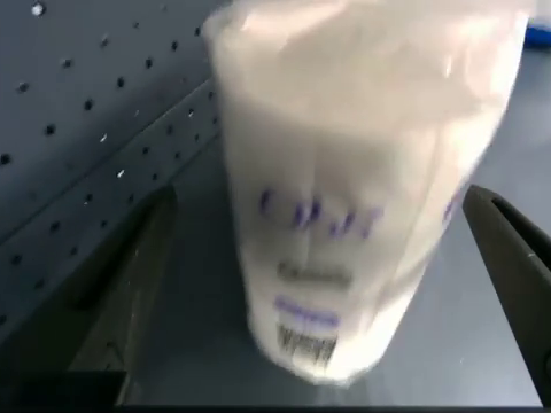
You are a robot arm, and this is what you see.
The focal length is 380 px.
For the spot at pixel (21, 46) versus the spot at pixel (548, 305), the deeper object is the spot at pixel (21, 46).
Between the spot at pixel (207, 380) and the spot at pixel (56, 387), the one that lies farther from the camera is the spot at pixel (207, 380).
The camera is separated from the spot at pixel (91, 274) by 3.4 inches.
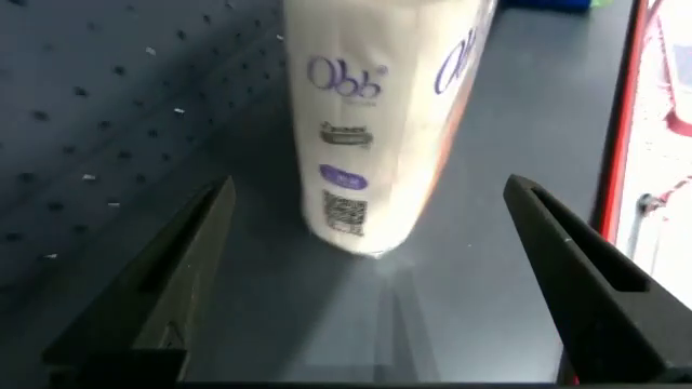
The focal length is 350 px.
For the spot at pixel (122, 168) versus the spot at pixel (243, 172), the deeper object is the spot at pixel (243, 172).
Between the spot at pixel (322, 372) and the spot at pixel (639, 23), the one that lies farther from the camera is the spot at pixel (639, 23).
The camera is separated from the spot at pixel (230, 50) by 11.6 inches.
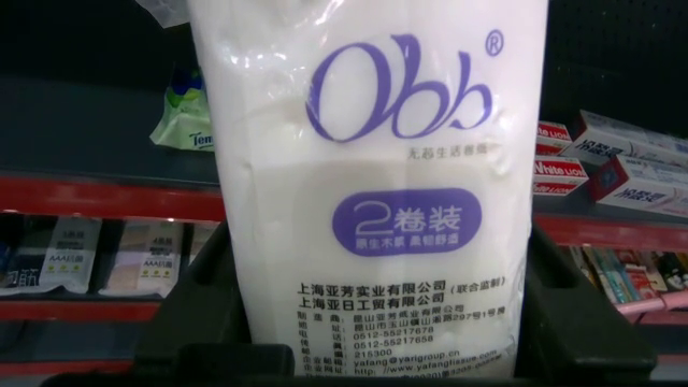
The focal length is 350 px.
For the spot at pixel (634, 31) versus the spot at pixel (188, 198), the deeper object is the spot at pixel (634, 31).
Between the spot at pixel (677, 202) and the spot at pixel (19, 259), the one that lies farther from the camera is the spot at pixel (19, 259).
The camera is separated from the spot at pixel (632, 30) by 23.0 inches.
